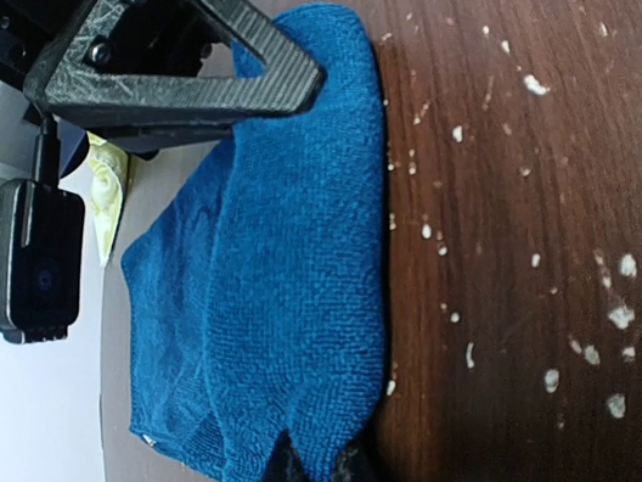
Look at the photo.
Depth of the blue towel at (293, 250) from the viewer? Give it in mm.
It's 91 mm away.
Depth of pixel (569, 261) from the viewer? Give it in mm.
It's 64 mm away.
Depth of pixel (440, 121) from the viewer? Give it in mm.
It's 92 mm away.
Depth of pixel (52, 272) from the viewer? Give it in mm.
It's 117 mm away.
